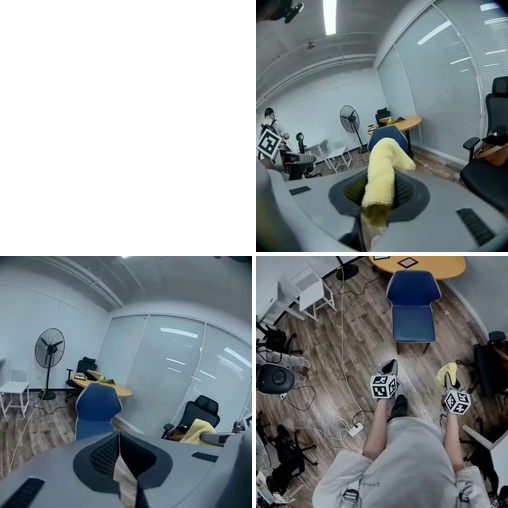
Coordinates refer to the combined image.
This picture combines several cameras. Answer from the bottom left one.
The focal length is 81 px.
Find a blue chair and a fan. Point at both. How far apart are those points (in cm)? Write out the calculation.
Blue chair: pixel (94, 412), depth ≈ 76.7 cm
Fan: pixel (49, 350), depth ≈ 113.5 cm
Difference across the image ≈ 143.5 cm
Depth difference = 113.5 − 76.7 = 36.8 cm
Total distance = √(difference across the image² + depth difference²) = √(143.5² + 36.8²) = 148.1 cm
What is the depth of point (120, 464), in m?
0.79
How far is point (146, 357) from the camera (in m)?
1.33
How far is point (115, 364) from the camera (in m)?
1.74
